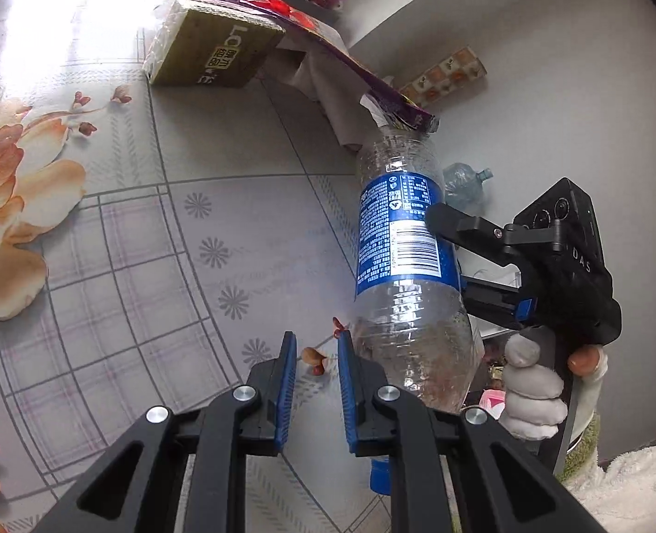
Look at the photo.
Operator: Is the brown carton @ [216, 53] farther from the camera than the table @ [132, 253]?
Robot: Yep.
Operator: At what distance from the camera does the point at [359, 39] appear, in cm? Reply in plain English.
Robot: The range from the camera to the point at [359, 39] is 102.9 centimeters.
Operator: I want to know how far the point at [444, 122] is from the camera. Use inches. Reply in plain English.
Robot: The estimated depth of the point at [444, 122] from the camera is 58.3 inches.
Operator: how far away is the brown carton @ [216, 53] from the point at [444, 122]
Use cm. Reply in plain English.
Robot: Measured point to point, the point at [444, 122] and the brown carton @ [216, 53] are 172.4 centimeters apart.
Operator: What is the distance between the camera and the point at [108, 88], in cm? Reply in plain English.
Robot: Looking through the camera, the point at [108, 88] is about 10.8 centimeters away.
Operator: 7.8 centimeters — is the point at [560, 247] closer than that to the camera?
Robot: Nope.
